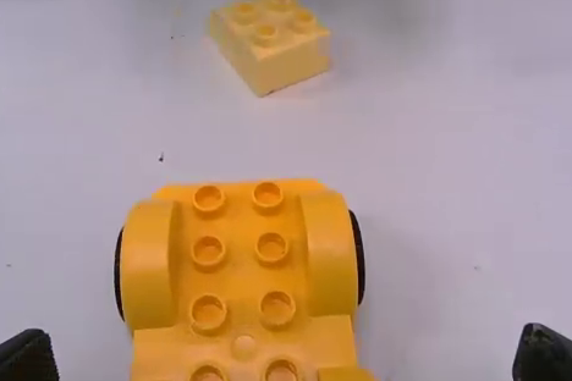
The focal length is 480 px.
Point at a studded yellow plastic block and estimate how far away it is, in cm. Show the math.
Pixel: (271, 38)
Opposite edges: (226, 57), (319, 22)
Apparent size = √((319 − 226)² + (57 − 22)²) = 99 px
Physical size ≈ 4.0 cm
Depth = focal length × physical size ÷ apparent size = 480 × 4.0 ÷ 99 = 19.4 cm
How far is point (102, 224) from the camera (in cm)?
15.3
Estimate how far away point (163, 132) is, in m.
0.176
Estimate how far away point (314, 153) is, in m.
0.171
